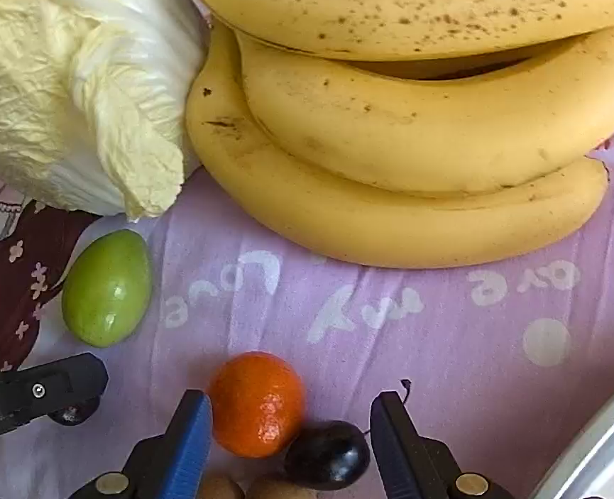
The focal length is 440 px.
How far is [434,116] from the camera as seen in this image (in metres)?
0.118

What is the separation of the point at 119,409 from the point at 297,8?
16.4 centimetres

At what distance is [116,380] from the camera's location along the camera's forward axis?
169 millimetres

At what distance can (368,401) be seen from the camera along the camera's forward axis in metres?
0.146

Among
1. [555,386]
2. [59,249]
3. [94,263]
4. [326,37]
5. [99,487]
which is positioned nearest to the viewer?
[99,487]

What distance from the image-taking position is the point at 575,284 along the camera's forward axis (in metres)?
0.144

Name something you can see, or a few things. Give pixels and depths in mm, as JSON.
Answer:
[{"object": "cabbage", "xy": [30, 34], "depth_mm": 83}, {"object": "green fruit", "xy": [107, 297], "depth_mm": 160}, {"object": "tangerine", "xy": [255, 403], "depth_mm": 130}]

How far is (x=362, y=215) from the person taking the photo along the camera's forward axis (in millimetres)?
147

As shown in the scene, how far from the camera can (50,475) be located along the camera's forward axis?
0.157 m

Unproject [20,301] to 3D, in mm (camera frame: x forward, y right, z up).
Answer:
(198, -155, -25)

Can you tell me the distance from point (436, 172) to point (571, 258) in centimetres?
7.5

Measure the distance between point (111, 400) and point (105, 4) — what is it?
0.501 feet

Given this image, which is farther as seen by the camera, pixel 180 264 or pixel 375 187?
pixel 180 264

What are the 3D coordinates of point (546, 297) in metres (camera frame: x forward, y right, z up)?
(0.145, 0.090, -0.016)

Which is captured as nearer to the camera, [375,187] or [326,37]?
[326,37]

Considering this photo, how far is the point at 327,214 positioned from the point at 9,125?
10.7 centimetres

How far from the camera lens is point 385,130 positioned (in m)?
0.121

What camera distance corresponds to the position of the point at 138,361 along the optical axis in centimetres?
17.0
